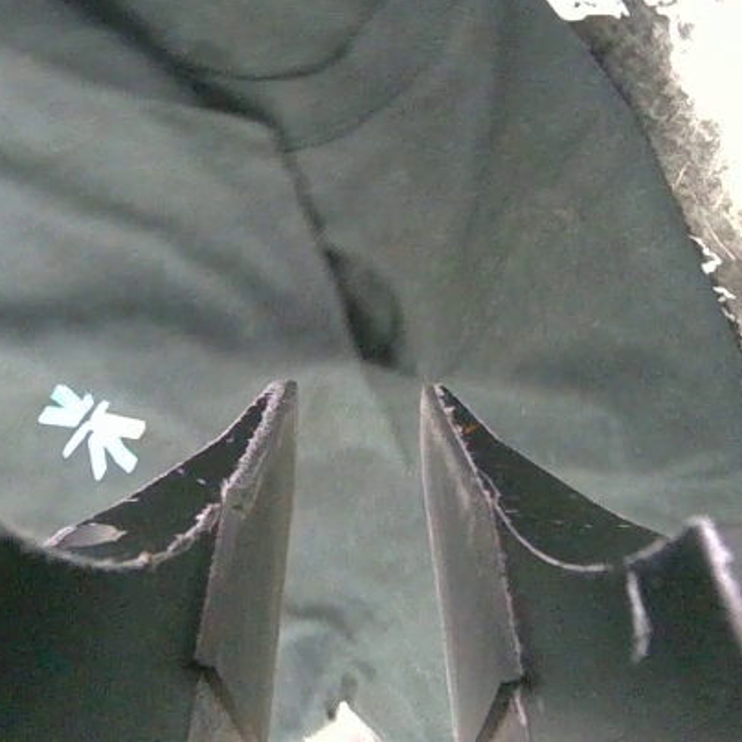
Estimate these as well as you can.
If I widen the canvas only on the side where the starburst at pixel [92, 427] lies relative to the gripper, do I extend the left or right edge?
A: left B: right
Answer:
A
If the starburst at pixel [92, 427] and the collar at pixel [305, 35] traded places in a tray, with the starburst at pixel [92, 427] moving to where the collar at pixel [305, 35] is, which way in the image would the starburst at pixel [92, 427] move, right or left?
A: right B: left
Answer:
A
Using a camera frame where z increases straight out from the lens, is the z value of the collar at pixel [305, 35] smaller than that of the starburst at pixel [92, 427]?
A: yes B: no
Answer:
A
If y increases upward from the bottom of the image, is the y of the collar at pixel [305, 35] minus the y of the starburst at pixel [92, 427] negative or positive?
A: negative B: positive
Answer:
B
